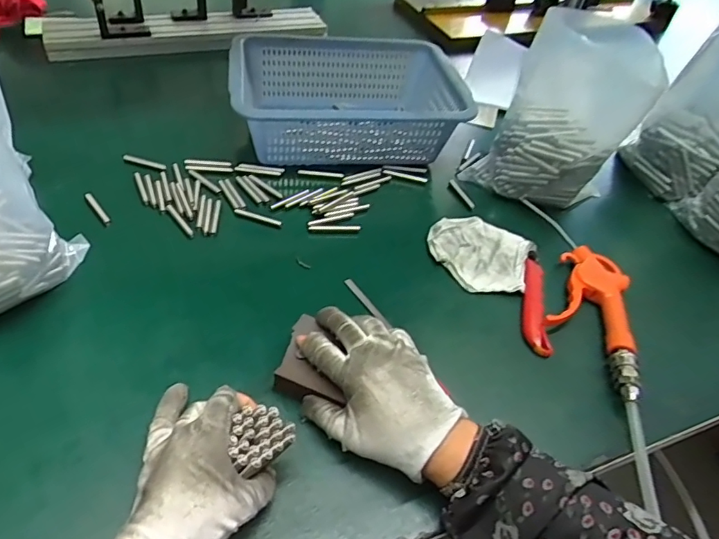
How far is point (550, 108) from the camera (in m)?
0.539
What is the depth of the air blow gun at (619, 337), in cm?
49.4
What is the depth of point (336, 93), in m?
0.646
